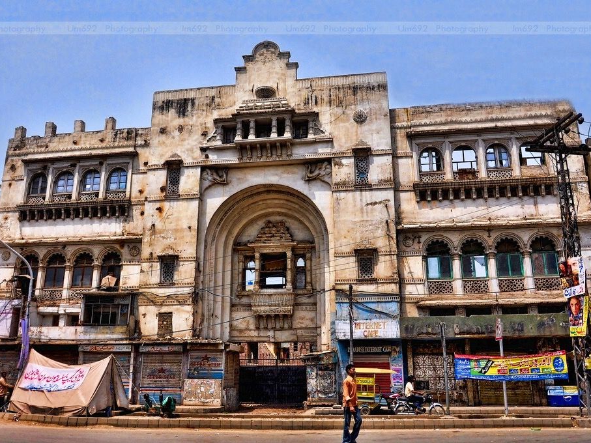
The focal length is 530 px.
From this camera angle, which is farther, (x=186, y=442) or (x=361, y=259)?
(x=361, y=259)

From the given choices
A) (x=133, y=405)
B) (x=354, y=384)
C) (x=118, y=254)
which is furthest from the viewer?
(x=118, y=254)

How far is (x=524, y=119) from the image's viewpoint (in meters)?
24.9

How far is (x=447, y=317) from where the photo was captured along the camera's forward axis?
22106 mm

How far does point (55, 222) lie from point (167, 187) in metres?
6.50

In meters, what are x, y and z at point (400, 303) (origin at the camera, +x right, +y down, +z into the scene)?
(4.62, 3.63, 23.37)

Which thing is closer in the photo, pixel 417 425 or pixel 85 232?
pixel 417 425

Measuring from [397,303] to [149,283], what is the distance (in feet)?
38.0

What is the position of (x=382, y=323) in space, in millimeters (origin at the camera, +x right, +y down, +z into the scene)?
(3720, 4345, 22601)

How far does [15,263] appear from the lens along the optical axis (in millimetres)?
27192

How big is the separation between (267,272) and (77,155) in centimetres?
1181

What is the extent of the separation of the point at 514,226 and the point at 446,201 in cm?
315

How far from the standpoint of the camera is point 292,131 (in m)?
26.4

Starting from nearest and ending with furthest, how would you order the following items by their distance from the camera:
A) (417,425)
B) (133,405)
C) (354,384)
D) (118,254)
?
(354,384)
(417,425)
(133,405)
(118,254)

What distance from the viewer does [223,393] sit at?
2229cm

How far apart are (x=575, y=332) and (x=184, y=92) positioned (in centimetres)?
2097

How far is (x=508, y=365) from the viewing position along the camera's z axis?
18.1 meters

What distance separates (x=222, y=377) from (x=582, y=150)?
16541 mm

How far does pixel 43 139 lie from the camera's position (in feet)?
95.4

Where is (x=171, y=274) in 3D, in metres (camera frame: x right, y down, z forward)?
(-5.94, 2.53, 25.29)

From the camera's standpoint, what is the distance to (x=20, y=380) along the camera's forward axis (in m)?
18.0

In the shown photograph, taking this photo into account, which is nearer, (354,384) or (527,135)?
(354,384)

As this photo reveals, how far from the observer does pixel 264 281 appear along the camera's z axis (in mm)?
26575
